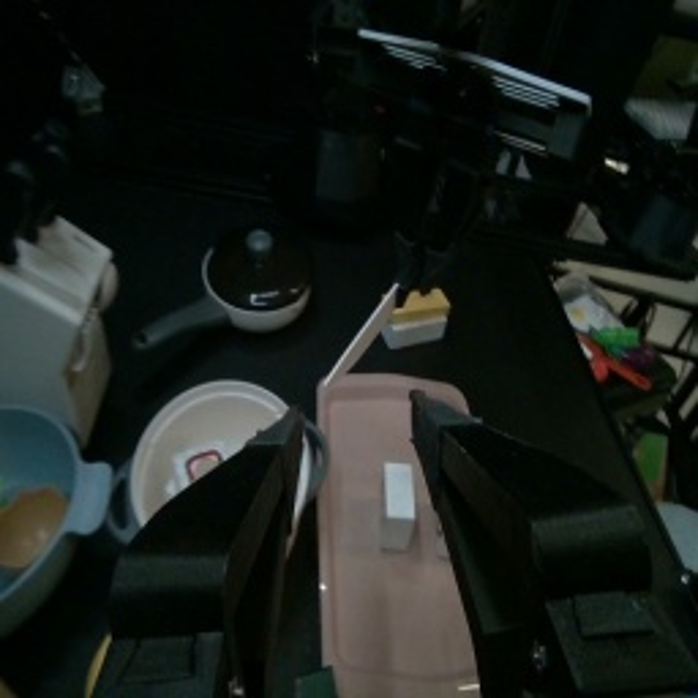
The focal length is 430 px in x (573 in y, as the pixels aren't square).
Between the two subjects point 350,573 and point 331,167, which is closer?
point 350,573

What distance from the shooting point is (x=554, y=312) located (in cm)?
59.5

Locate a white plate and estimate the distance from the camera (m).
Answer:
[197,451], 0.330 m

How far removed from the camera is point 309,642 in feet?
1.011

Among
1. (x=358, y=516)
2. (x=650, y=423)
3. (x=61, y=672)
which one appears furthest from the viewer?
(x=650, y=423)

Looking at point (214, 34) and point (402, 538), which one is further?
point (214, 34)

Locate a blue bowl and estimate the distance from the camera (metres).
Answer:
[28, 524], 0.281 metres

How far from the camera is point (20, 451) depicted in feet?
1.024

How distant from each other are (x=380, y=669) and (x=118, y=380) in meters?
0.312

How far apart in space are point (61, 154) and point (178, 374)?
186mm

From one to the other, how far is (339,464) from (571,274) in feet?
2.526

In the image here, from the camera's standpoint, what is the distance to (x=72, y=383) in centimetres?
32.5

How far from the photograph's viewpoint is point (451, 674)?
30.6 cm

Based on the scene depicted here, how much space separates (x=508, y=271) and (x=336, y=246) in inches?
10.15

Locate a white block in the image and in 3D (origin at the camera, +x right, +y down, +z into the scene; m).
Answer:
(44, 295), at (-0.209, -0.029, 0.290)

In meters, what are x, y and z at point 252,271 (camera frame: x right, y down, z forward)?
(-0.110, -0.068, 0.481)

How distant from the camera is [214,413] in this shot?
1.137ft

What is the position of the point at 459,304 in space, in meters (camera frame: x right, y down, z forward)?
(0.146, -0.049, 0.572)

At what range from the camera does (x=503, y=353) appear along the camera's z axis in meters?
0.527

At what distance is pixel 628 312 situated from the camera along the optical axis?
895 mm
